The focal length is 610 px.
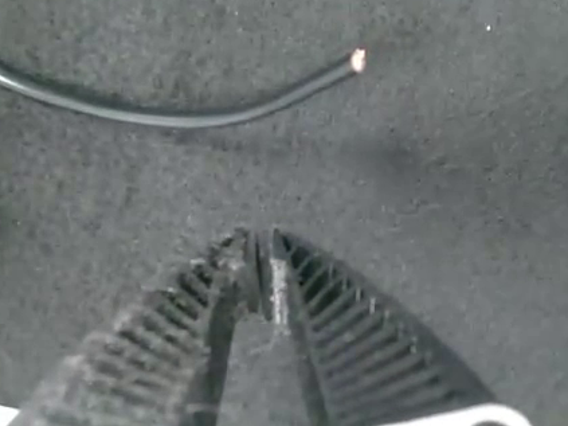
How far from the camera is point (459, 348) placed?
17.6cm

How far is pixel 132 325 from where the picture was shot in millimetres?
100

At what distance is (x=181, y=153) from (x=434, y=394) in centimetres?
9.8

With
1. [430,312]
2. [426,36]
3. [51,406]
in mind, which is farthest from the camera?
[430,312]

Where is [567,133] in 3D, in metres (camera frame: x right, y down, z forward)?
(0.074, -0.021, 0.157)

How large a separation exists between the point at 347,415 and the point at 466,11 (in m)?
0.108

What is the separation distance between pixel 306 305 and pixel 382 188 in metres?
0.063

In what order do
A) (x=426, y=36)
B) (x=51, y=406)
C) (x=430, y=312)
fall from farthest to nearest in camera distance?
(x=430, y=312)
(x=426, y=36)
(x=51, y=406)

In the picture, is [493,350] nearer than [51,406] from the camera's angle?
No

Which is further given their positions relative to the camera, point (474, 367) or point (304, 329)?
point (474, 367)

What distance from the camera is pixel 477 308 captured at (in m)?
0.172

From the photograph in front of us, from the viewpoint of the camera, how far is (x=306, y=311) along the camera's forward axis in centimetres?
10.7

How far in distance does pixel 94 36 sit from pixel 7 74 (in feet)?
0.080

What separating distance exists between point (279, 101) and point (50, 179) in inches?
2.57

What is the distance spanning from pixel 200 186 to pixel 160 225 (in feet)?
0.052

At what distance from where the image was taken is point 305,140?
0.160 metres

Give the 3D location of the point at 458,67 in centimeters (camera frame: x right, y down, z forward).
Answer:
(4.5, -3.7, 15.4)

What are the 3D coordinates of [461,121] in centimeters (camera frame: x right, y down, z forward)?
(4.7, -2.4, 15.7)

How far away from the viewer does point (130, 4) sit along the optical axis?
15.2 centimetres

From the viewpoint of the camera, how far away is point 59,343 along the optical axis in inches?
7.06

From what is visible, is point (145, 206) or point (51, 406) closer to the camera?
point (51, 406)

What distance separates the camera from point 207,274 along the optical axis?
0.374 feet

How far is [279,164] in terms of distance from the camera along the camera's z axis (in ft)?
0.533
